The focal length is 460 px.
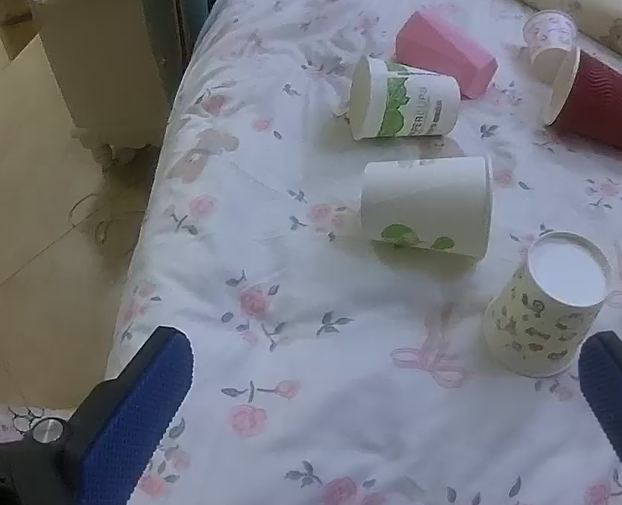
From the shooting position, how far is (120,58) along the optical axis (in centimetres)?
77.7

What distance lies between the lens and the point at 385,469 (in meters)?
0.228

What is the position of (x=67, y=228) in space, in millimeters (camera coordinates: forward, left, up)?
(981, 587, 42)

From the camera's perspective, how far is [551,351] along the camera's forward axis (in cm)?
23.9

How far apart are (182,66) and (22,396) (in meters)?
0.714

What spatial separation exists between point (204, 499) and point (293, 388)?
0.277 feet

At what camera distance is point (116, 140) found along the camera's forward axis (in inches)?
39.08

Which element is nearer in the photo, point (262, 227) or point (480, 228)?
point (480, 228)

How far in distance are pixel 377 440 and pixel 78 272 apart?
0.871 metres

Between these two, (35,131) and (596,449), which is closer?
(596,449)

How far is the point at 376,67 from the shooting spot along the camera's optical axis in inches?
13.38

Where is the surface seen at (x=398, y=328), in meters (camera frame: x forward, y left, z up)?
(0.284, -0.054, -0.049)

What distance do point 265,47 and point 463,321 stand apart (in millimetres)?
354

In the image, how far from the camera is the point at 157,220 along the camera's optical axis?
0.330 m

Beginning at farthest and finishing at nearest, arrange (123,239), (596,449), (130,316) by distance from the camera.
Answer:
(123,239), (130,316), (596,449)

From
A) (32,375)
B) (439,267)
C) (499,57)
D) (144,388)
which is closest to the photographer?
(144,388)

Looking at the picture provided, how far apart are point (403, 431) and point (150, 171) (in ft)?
3.185

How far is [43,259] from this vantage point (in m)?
0.936

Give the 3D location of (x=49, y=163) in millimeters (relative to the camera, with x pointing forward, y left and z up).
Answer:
(1109, 741, 221)

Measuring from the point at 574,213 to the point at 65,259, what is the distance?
38.73 inches

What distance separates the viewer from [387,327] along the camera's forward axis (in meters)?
0.284

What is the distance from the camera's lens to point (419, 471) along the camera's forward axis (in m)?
0.227

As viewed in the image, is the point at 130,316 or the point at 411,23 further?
the point at 411,23
